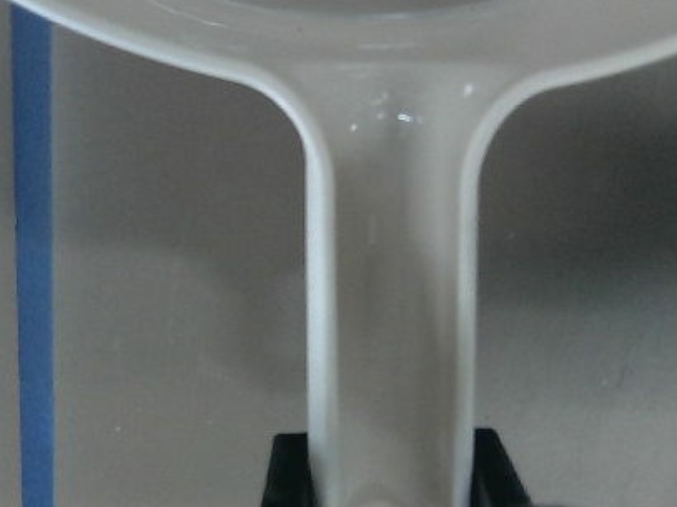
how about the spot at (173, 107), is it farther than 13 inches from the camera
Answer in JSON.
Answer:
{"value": false}
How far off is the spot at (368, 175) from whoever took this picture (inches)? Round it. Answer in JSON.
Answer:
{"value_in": 6}
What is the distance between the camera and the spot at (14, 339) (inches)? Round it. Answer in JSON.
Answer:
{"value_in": 9}
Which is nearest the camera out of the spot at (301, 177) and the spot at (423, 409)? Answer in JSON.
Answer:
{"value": "spot at (423, 409)"}
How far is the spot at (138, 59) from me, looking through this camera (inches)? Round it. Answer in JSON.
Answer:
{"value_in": 8}
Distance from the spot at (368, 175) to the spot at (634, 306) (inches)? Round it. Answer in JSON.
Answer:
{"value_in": 5}
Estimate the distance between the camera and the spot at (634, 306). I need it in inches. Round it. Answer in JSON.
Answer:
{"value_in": 9}
